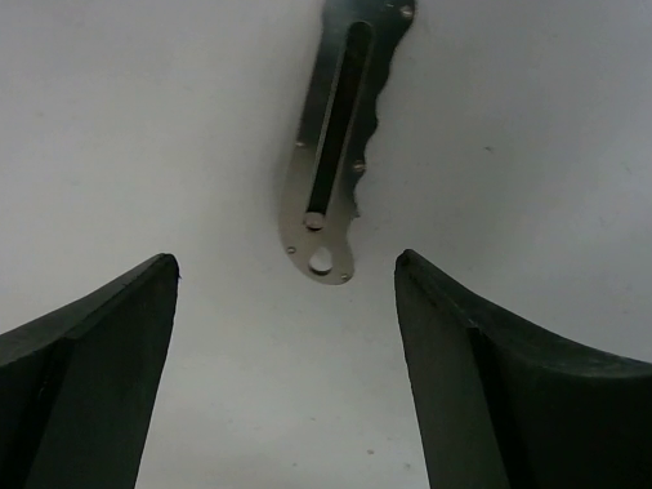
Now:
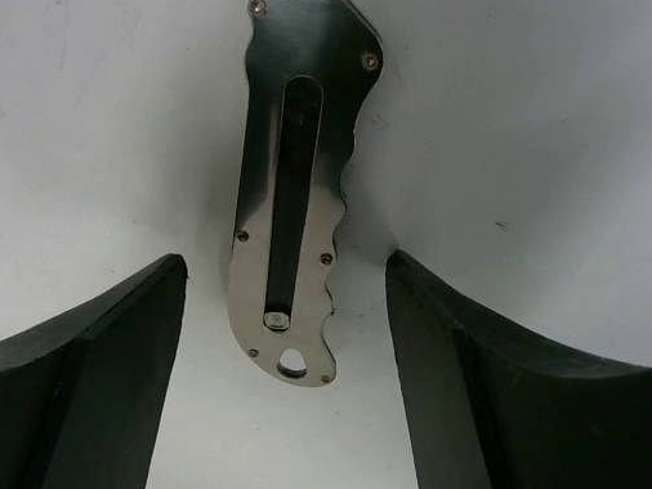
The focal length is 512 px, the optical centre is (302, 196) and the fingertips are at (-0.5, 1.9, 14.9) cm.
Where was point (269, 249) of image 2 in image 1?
[319, 159]
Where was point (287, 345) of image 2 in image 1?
[320, 243]
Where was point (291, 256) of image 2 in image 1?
[332, 166]
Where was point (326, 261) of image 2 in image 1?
[357, 171]
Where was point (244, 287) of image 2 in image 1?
[293, 189]
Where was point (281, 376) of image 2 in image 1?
[310, 273]
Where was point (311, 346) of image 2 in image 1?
[337, 245]
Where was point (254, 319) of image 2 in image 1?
[296, 218]
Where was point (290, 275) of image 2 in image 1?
[329, 182]
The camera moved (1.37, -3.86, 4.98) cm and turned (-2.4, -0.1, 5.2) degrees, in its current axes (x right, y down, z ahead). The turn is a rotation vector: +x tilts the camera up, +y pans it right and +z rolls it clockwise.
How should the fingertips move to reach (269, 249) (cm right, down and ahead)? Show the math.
In image 1: (319, 159)
Lens distortion: small
With the camera's turn undone = (319, 159) rotated by (2.4, 0.1, -5.2) degrees = (316, 136)
Parallax in y = 136 - 249 = -113 px
Pixels from centre = 136 - 196 = -60 px
Depth = (focal length · move down - pixels from centre · move ahead) / parallax = (512 · (-3.86) - (-60) · 4.98) / (-113) = (-1976.32 - (-298.8)) / (-113) = -1677.52 / (-113) = 14.8 cm
Right of the camera = (x - centre x) · depth / focal length = (269 - 302) · 14.8 / 512 = -1.0 cm
Down from the camera = (y - centre y) · depth / focal length = (249 - 196) · 14.8 / 512 = 1.5 cm
Offset = (right, down, depth) - fingertips = (-1.0, 1.5, 14.8) - (-0.5, 1.9, 14.9) = (-0.5, -0.4, -0.1) cm
Would closing now pinch that exact spot? yes
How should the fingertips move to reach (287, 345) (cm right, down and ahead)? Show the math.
In image 1: (320, 243)
Lens distortion: small
With the camera's turn undone = (320, 243) rotated by (2.4, 0.1, -5.2) degrees = (324, 220)
Parallax in y = 220 - 345 = -125 px
Pixels from centre = 220 - 196 = 24 px
Depth = (focal length · move down - pixels from centre · move ahead) / parallax = (512 · (-3.86) - 24 · 4.98) / (-125) = (-1976.32 - 119.52) / (-125) = -2095.84 / (-125) = 16.8 cm
Right of the camera = (x - centre x) · depth / focal length = (287 - 302) · 16.8 / 512 = -0.5 cm
Down from the camera = (y - centre y) · depth / focal length = (345 - 196) · 16.8 / 512 = 4.9 cm
Offset = (right, down, depth) - fingertips = (-0.5, 4.9, 16.8) - (-0.5, 1.9, 14.9) = (0.0, 3.0, 1.9) cm
Would closing now pinch that exact spot? no
